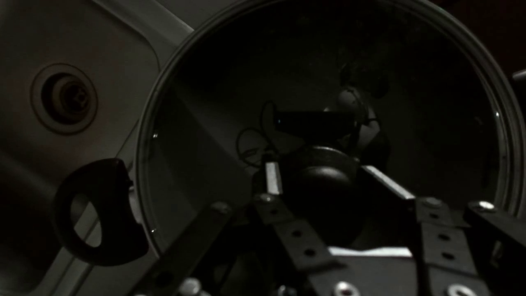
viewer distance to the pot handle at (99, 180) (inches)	8.9
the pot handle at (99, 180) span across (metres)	0.062
